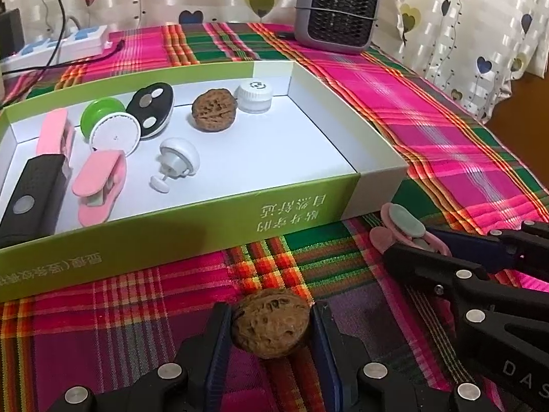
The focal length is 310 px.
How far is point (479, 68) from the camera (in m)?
0.645
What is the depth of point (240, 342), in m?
0.108
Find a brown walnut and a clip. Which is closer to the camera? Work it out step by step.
Brown walnut: at (270, 329), depth ~ 10.4 cm
Clip: at (402, 226), depth ~ 14.5 cm
Comparison: 10.4 < 14.5
Answer: brown walnut
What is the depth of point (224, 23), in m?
0.438
